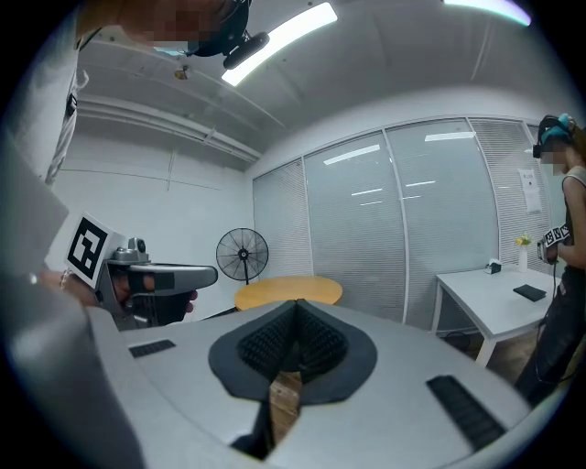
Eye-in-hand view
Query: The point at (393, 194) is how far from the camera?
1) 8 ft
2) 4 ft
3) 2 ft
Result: 2)
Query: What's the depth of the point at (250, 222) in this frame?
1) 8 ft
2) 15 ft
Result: 1)
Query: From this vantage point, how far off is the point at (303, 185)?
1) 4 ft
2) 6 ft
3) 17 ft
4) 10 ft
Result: 2)
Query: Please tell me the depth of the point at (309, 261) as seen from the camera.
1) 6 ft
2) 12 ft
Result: 1)
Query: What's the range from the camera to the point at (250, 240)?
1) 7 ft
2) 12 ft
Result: 1)
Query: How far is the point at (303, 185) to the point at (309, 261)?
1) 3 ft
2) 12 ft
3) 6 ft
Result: 1)
